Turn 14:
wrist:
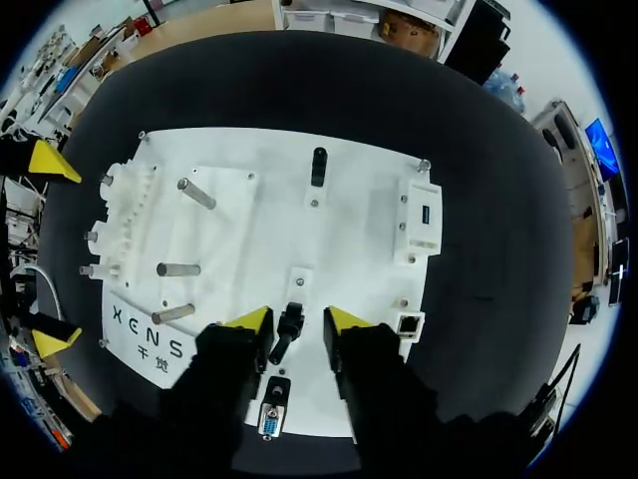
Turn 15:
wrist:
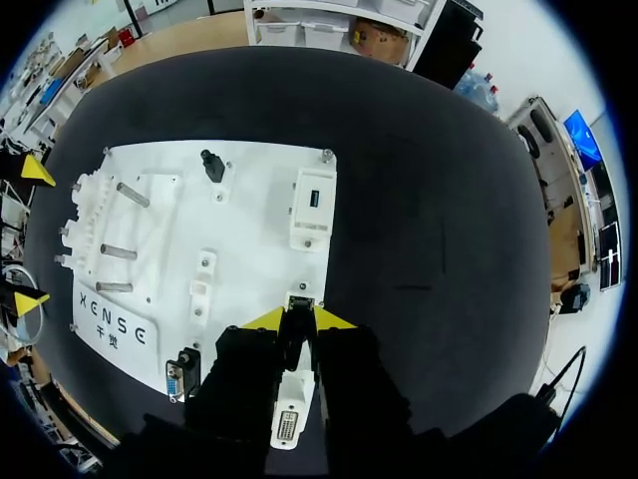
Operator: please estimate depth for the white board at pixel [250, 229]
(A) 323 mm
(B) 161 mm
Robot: B
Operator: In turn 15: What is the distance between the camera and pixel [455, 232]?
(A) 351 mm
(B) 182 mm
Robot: B
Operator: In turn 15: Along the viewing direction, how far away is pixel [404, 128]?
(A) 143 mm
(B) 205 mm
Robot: B
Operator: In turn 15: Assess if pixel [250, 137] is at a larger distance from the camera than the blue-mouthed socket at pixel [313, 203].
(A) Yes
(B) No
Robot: A
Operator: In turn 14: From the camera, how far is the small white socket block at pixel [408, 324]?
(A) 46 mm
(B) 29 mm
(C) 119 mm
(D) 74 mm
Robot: C
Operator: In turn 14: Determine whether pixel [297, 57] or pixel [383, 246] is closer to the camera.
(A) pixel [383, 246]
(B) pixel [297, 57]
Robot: A
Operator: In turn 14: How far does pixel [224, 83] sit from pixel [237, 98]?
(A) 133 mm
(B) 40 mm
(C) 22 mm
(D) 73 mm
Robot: B
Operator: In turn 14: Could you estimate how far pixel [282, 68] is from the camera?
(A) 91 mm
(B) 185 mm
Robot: B
